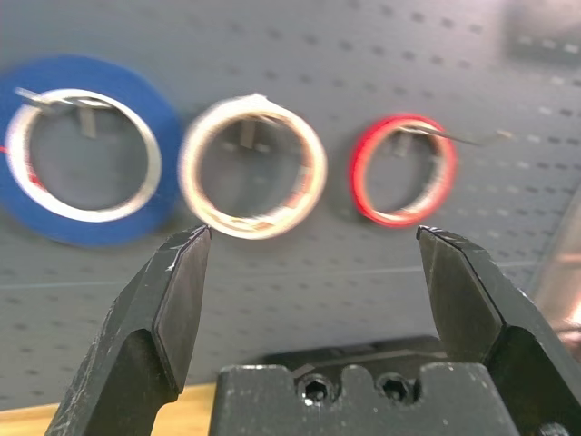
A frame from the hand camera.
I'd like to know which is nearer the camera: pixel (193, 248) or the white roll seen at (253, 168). pixel (193, 248)
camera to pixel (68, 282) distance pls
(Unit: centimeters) 25.6 centimeters
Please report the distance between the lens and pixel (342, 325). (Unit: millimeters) 342 millimeters
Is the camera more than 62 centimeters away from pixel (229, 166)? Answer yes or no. no
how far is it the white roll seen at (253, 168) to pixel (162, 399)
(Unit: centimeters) 18.8 centimeters
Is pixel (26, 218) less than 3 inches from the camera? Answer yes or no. no
